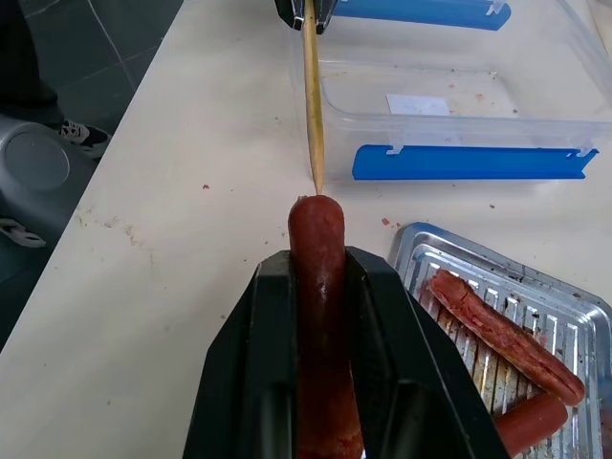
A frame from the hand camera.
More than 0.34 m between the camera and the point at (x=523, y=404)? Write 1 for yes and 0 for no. 0
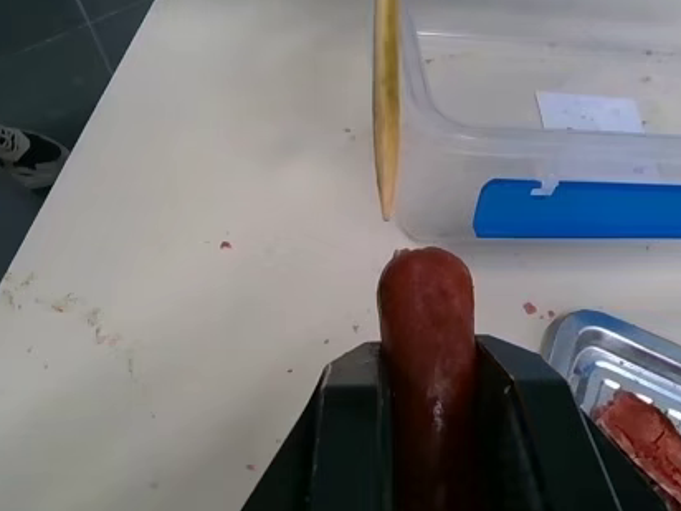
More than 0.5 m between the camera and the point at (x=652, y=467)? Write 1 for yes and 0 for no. 0
